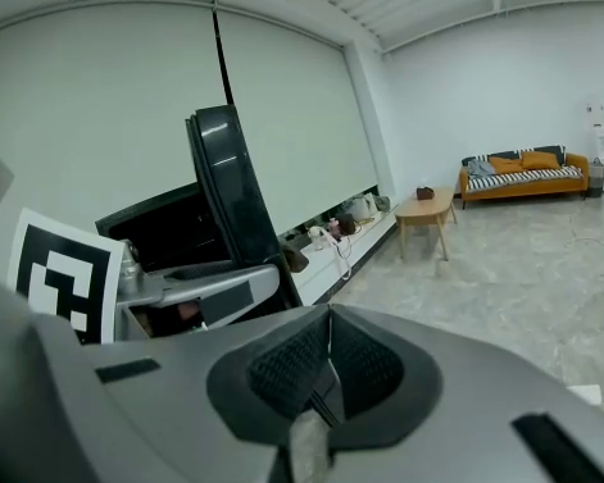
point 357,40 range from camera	1.71 m
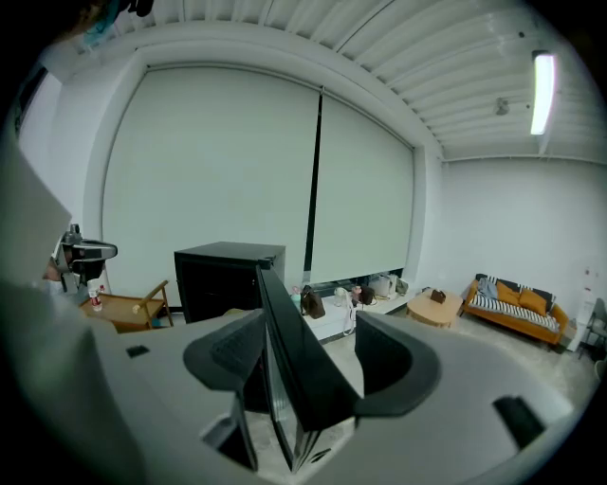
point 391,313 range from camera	1.77 m
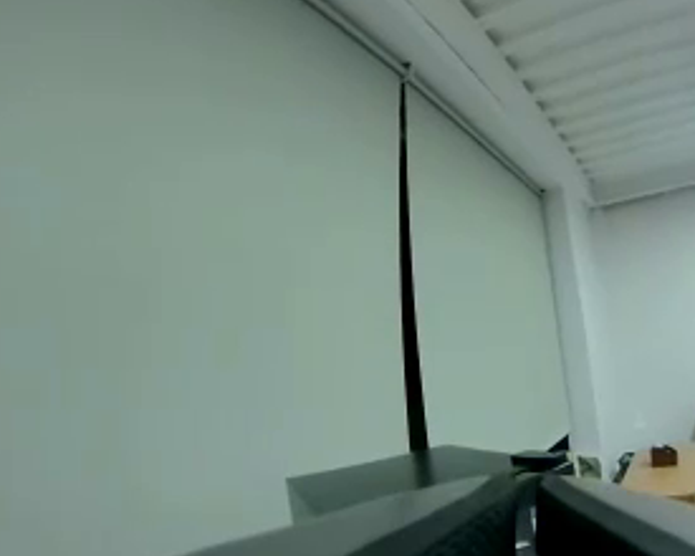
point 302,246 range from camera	1.22 m
